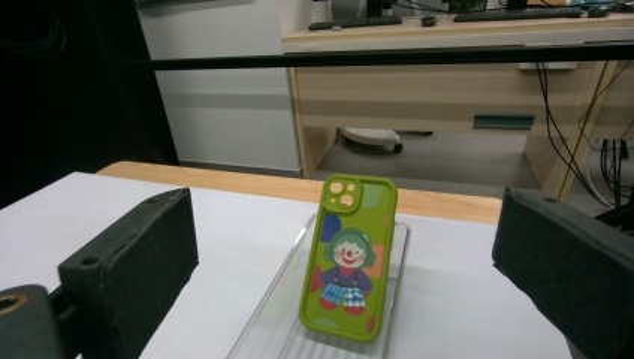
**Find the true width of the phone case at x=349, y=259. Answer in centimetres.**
7.3 cm.

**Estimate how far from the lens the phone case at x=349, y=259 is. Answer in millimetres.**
305 mm.

